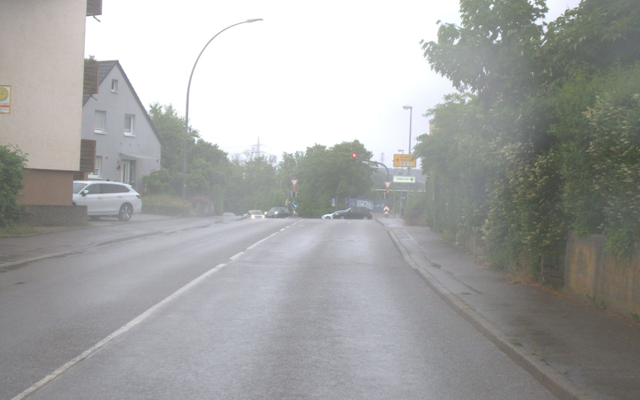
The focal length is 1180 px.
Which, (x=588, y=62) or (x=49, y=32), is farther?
(x=49, y=32)

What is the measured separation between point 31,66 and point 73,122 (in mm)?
2419

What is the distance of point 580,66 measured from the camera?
17020 millimetres

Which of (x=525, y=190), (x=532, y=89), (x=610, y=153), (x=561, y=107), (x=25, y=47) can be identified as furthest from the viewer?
(x=25, y=47)

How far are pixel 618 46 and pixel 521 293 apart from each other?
381cm

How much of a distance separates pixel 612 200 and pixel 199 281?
6.97 metres

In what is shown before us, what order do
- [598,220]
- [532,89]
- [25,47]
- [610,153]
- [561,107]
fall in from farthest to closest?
1. [25,47]
2. [532,89]
3. [561,107]
4. [598,220]
5. [610,153]

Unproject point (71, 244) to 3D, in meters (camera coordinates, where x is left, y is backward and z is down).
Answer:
(5.89, -27.96, 1.05)

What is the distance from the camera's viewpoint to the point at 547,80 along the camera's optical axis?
17.7 meters

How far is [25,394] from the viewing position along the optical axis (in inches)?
334

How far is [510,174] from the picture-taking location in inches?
877

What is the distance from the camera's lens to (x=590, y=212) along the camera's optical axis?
1519 centimetres

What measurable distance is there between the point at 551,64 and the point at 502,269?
539 cm

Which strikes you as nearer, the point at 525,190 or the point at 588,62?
the point at 588,62

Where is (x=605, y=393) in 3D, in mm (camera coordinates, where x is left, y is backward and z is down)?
(-2003, -8262, 1348)

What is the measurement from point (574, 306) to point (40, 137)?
86.1 ft

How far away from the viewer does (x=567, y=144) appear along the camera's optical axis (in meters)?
17.7

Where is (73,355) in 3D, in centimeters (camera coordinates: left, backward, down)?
(218, -1041, 136)

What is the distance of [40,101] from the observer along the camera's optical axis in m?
37.6

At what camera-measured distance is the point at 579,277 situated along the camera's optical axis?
51.9 feet

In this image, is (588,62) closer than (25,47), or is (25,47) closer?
(588,62)

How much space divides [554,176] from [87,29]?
983 inches

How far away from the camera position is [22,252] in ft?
80.2
